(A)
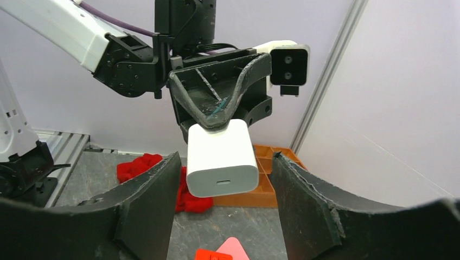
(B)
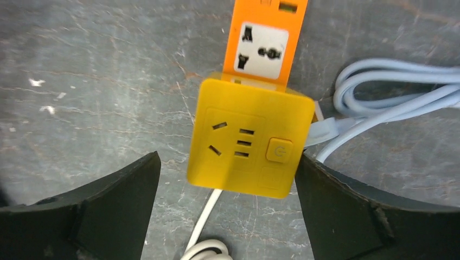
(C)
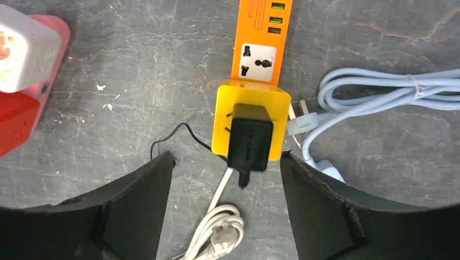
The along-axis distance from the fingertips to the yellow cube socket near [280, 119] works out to 4.5 centimetres.
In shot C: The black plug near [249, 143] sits 1.7 centimetres from the gripper's fingertips.
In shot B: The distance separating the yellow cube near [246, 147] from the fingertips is 3.0 centimetres.
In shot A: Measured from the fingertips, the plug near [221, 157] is 1.5 centimetres away.
